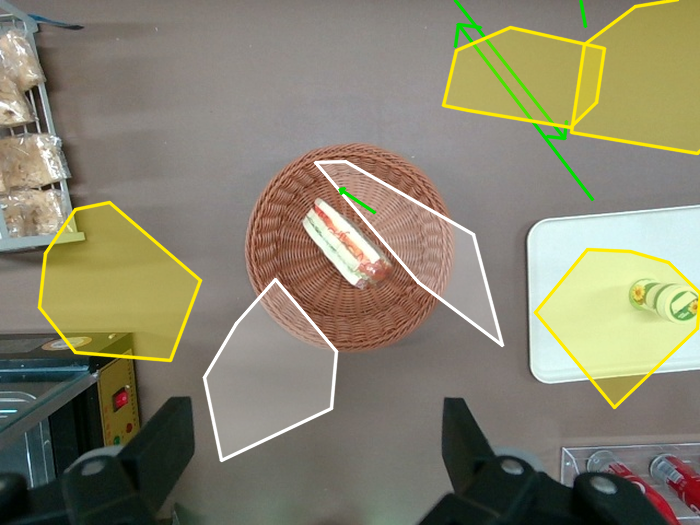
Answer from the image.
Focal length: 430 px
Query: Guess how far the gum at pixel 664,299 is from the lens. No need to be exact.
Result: about 570 millimetres
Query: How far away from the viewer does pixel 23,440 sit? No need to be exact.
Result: about 526 millimetres
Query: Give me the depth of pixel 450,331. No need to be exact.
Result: about 657 millimetres
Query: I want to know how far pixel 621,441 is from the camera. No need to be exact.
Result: about 689 millimetres
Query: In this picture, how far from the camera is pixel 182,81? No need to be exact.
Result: about 593 millimetres
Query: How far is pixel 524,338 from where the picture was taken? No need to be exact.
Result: about 659 millimetres
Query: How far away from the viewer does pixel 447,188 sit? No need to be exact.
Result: about 624 millimetres
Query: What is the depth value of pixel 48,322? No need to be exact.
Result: about 641 millimetres
